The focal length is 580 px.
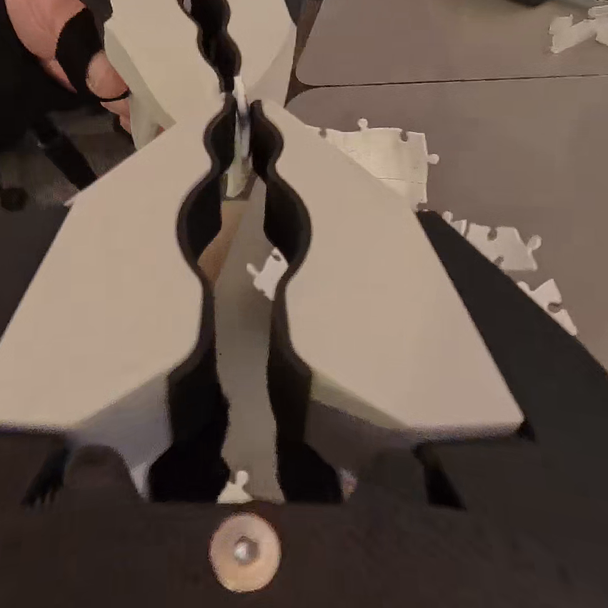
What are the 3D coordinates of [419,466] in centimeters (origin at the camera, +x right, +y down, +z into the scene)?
(1.1, 1.5, 6.8)

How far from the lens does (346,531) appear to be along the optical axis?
0.059 meters

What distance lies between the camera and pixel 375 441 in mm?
73

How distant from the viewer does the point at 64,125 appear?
1669mm

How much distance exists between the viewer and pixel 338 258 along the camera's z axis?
8.8cm

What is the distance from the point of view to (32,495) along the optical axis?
0.062m

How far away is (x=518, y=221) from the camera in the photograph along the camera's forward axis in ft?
1.050

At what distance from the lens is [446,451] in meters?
0.070

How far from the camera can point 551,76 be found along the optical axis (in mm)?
375

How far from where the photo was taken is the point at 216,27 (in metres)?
0.174
